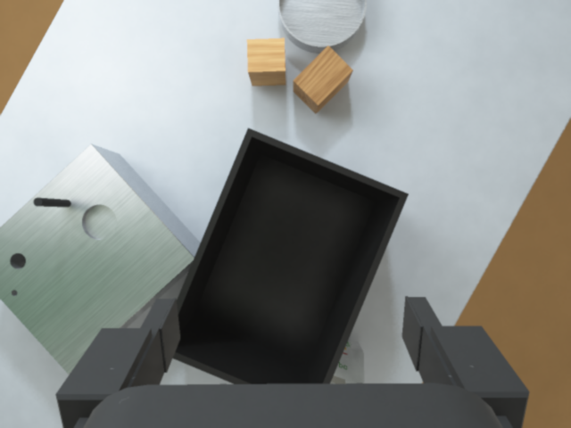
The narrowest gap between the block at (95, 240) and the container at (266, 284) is 0.006 m.
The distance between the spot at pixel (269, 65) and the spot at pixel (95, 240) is 0.251 m.
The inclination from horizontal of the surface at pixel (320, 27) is 0°.
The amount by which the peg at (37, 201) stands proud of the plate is 0.052 m.
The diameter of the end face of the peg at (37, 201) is 0.008 m.
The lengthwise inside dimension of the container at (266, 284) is 0.203 m.
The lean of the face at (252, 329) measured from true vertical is 90°.
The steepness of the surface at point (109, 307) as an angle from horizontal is 0°.
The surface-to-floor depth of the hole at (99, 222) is 0.007 m.
